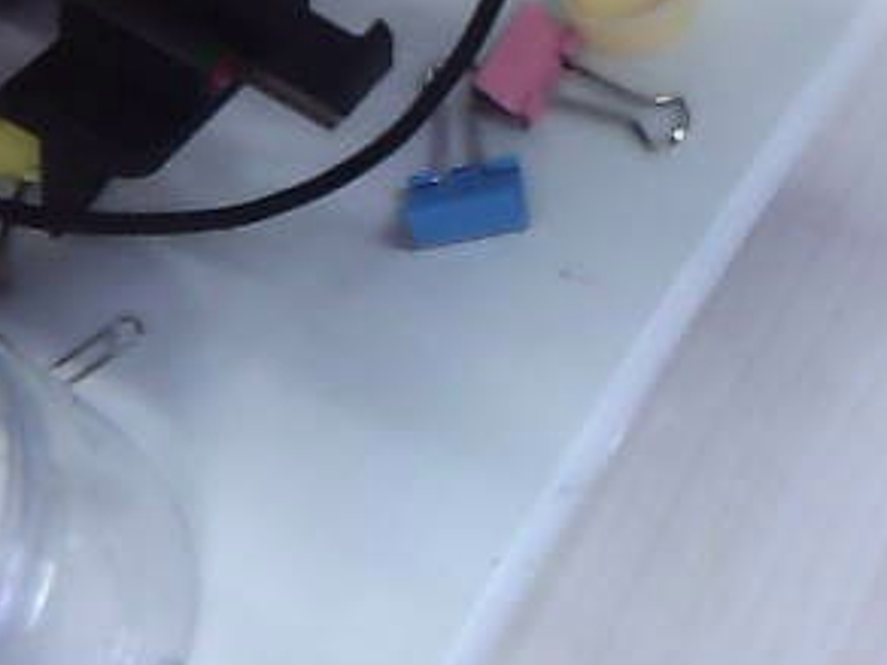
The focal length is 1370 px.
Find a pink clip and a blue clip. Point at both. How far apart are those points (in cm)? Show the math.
Pink clip: at (517, 80), depth ≈ 31.3 cm
Blue clip: at (475, 201), depth ≈ 29.9 cm
Gap across the image ≈ 3.0 cm
Depth gap = 31.3 - 29.9 = 1.4 cm
Straight-line distance = √(gap across the image² + depth gap²) = √(3.0² + 1.4²) = 3.3 cm
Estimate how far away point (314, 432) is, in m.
0.289
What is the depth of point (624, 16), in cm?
31.8
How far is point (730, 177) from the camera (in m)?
0.304
